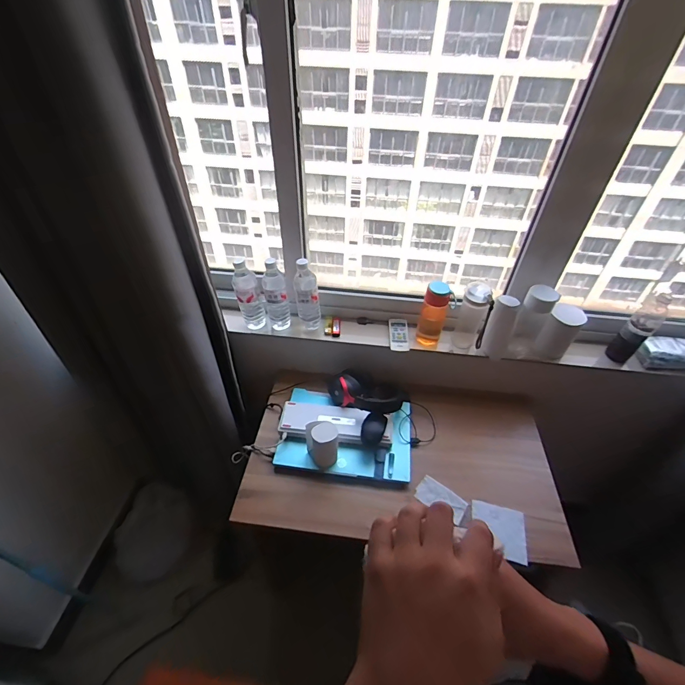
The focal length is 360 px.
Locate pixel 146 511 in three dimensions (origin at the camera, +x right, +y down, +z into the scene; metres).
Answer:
(-0.764, 0.659, 1.412)

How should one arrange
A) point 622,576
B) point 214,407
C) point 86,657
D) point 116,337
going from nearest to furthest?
point 116,337, point 214,407, point 86,657, point 622,576

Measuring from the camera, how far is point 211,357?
99.8cm

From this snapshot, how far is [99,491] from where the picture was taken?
117.8cm

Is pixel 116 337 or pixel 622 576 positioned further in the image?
pixel 622 576

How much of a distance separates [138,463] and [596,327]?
1549mm

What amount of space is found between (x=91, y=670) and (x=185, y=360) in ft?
3.812

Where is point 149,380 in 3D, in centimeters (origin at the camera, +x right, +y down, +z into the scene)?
(-56.7, 11.2, 106.2)

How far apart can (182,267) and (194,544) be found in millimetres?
1132

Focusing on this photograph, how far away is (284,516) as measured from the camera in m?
0.889

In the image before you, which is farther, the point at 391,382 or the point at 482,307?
the point at 391,382

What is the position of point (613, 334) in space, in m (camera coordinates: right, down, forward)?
(0.784, -0.024, 1.047)

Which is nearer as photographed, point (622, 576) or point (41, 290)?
point (41, 290)

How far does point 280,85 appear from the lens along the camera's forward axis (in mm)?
767

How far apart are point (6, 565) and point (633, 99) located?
1.950 metres

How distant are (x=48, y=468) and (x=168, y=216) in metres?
0.862

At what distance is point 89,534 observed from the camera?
118.4cm

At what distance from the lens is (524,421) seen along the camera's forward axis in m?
1.090

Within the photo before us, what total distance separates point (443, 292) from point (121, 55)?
2.591ft

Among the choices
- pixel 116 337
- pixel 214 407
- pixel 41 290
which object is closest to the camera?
pixel 41 290

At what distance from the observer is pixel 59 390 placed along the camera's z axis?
105.7 cm

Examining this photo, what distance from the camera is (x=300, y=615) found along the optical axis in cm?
123.1

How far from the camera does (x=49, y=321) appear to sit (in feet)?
3.086
